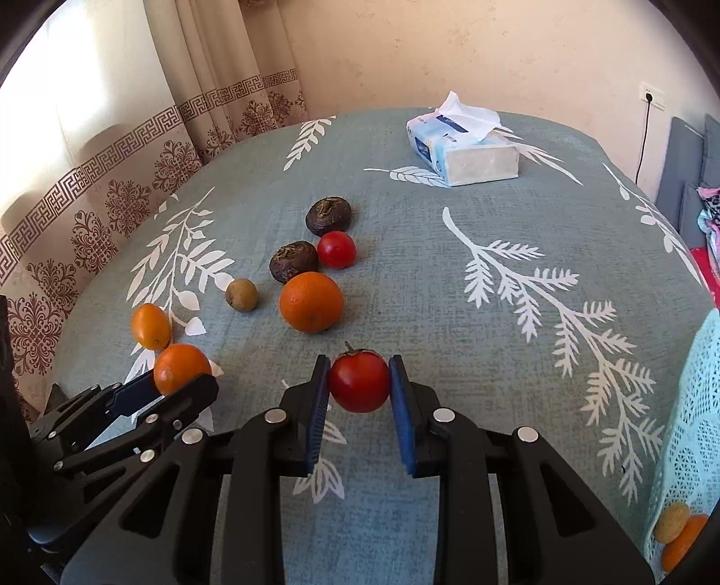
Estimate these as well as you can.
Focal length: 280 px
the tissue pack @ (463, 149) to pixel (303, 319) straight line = 216 millimetres.
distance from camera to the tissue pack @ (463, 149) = 227 millimetres.
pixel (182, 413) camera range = 107 millimetres.
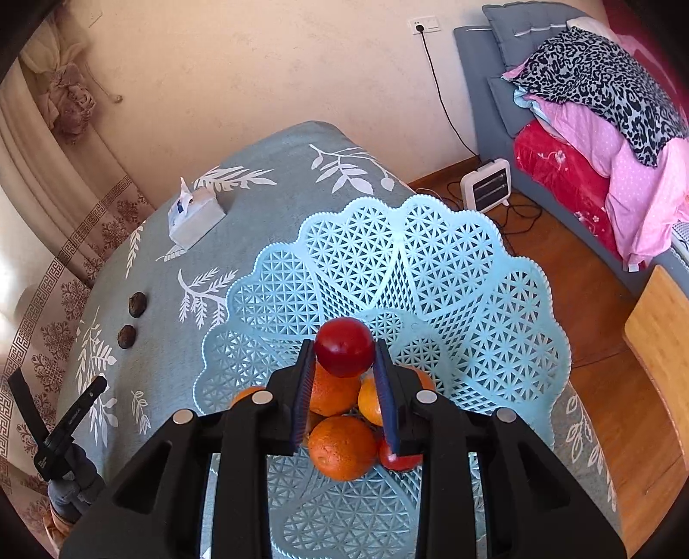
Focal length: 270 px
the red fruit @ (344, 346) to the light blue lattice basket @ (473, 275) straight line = 86 millimetres.
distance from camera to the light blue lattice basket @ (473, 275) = 140 millimetres.
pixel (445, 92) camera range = 1026 millimetres.
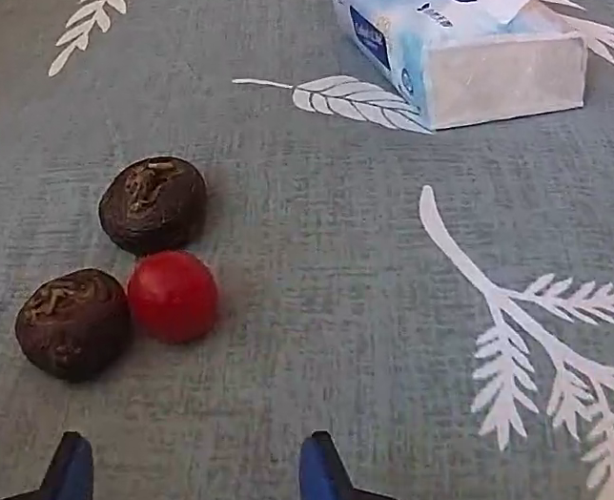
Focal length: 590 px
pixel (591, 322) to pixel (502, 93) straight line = 119 millimetres.
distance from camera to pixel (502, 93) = 254 millimetres.
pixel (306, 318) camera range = 191 millimetres.
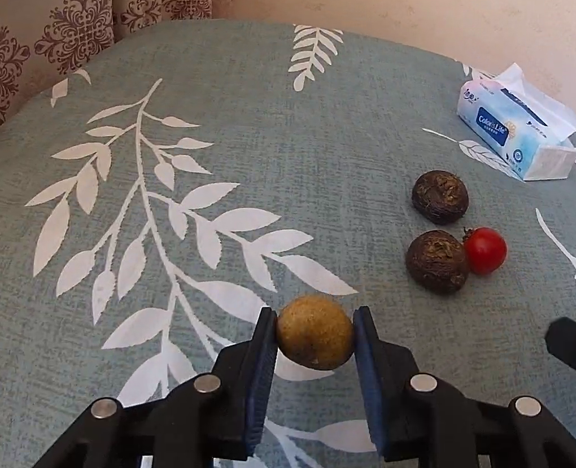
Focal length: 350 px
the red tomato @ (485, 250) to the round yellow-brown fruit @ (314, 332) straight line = 134 millimetres.
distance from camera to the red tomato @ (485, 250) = 184 millimetres.
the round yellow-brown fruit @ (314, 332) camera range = 110 millimetres.
